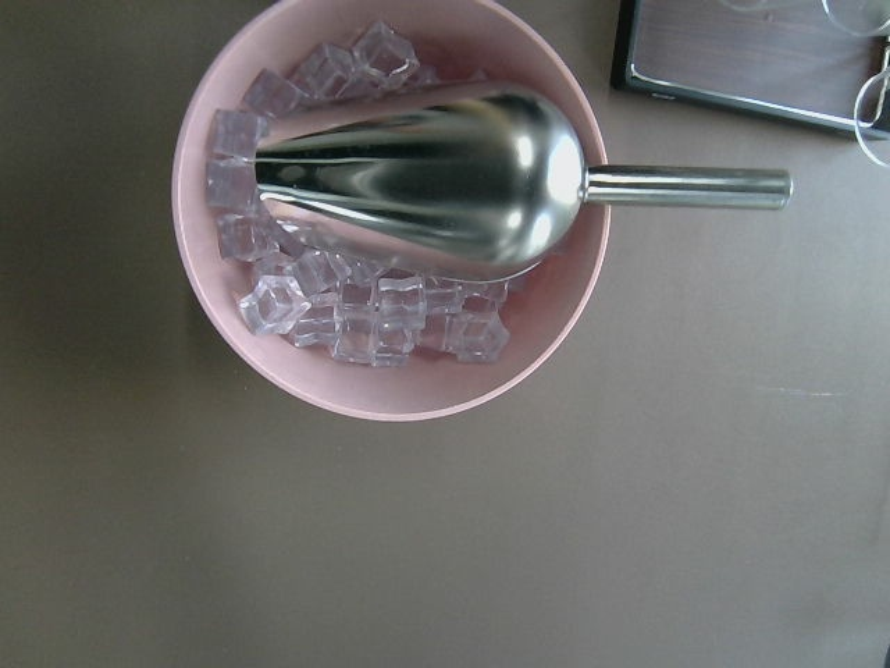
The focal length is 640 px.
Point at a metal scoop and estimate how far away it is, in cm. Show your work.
Location: (465, 181)
Endpoints: (504, 83), (539, 260)
Apparent size = sqrt((539 - 504)^2 + (260 - 83)^2) = 180 px
Real size: about 8.1 cm
Depth = focal length * real size / apparent size = 640 * 8.1 / 180 = 28.8 cm
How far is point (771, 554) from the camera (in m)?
0.494
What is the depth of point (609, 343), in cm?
43.5
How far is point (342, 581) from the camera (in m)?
0.413
